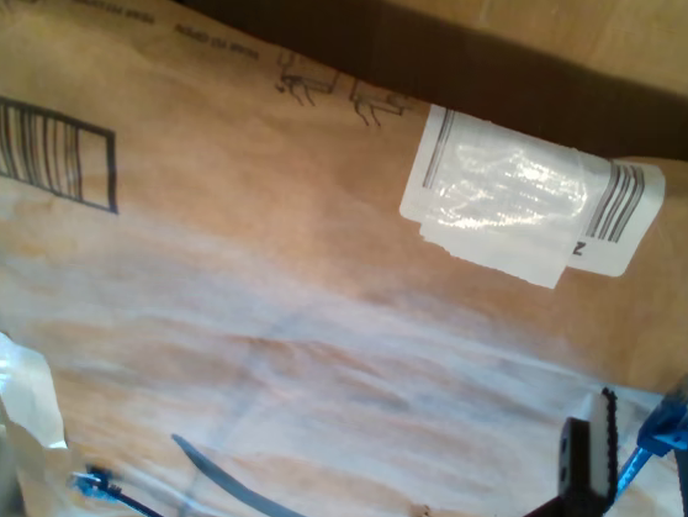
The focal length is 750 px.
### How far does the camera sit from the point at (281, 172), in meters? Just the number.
0.243

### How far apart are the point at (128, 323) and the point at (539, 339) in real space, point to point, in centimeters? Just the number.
20.3

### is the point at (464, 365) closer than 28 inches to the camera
yep

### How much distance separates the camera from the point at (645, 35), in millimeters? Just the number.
277

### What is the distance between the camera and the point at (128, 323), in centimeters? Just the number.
36.8

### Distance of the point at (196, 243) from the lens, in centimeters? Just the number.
27.6

